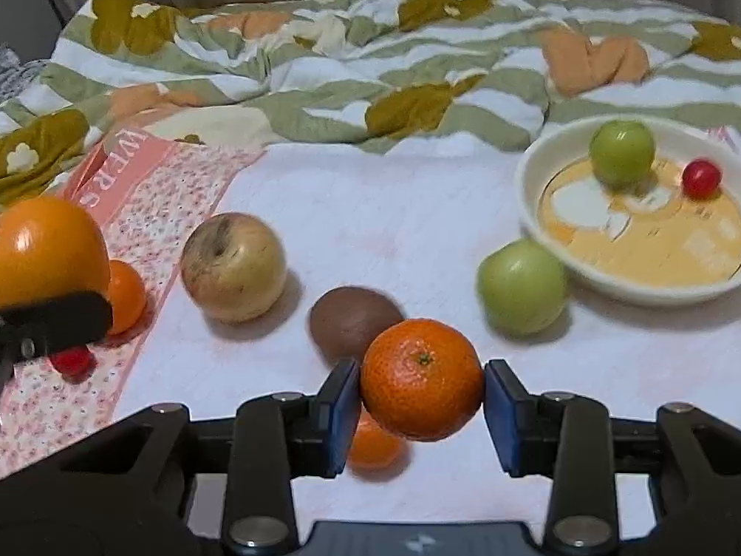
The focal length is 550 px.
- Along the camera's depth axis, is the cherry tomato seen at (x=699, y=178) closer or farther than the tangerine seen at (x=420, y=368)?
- farther
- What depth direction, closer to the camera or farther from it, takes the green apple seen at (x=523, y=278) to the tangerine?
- closer
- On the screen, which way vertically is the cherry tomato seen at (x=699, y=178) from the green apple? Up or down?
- up
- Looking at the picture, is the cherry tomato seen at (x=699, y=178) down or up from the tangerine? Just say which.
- up
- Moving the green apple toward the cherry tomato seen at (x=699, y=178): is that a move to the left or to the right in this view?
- right
